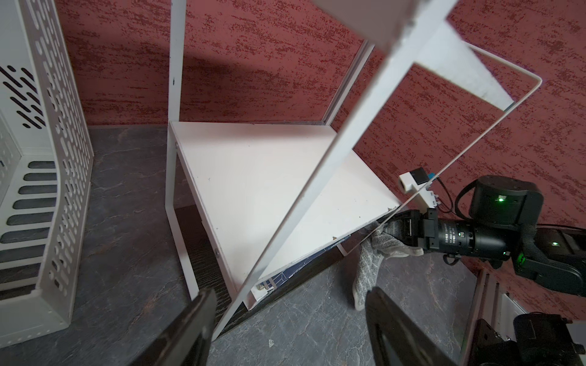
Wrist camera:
Q: What's the straight distance from the surface at (491, 34) over to the surface at (425, 221)?
A: 21.7 inches.
Q: Work out how far the surface at (258, 118) is from the camera's viewpoint.
A: 27.4 inches.
Q: Camera distance of the surface at (332, 100)?
A: 34.3 inches.
Q: Not the pixel distance, the real one: how far is the surface at (332, 100) from the surface at (258, 118)?
A: 14.0 inches.
Q: Tell me how far it is between the surface at (128, 129) and the surface at (279, 71).
A: 16.2 inches.
